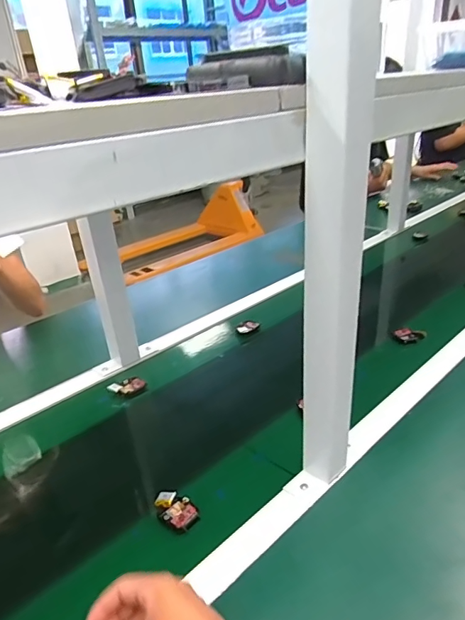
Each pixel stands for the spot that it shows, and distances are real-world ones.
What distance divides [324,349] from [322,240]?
4.34 inches

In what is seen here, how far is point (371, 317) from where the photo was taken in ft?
4.915

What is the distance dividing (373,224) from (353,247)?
3.591ft

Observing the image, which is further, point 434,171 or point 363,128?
point 434,171

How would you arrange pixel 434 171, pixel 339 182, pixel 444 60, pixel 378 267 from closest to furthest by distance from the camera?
pixel 339 182, pixel 444 60, pixel 378 267, pixel 434 171

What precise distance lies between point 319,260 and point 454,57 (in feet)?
1.688

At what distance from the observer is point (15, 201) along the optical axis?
0.913 ft

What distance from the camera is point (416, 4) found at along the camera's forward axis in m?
1.146

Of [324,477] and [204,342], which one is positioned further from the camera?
[204,342]

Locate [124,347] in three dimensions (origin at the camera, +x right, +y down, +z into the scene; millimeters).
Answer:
(-185, 67, 800)

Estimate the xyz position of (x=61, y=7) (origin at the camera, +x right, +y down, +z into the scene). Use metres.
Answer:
(-0.207, -0.363, 0.626)

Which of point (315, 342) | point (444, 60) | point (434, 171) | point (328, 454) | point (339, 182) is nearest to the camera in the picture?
point (339, 182)

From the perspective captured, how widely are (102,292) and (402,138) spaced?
2.960 feet

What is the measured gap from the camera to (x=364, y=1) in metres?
0.348

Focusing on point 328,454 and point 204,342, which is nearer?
point 328,454

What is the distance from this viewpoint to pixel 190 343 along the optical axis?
86.1cm

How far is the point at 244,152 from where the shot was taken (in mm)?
365

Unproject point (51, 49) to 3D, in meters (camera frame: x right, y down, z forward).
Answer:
(-0.219, -0.311, 0.617)

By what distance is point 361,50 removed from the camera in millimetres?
360

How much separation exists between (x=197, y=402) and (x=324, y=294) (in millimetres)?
424

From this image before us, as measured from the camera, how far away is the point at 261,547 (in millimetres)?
457

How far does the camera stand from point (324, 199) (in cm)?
41.2

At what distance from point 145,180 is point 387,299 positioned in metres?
1.284
